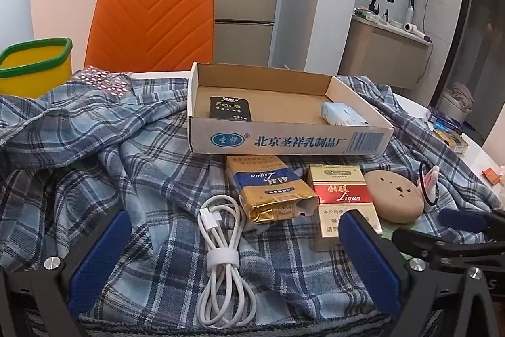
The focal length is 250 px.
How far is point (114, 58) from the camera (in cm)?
61.1
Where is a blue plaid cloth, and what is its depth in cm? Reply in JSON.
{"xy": [32, 152], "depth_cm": 14.8}
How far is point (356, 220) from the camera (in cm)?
9.2
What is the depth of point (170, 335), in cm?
10.0
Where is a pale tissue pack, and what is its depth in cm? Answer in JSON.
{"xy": [343, 114], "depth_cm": 30.5}
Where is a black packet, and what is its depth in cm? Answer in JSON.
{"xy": [230, 108], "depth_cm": 28.4}
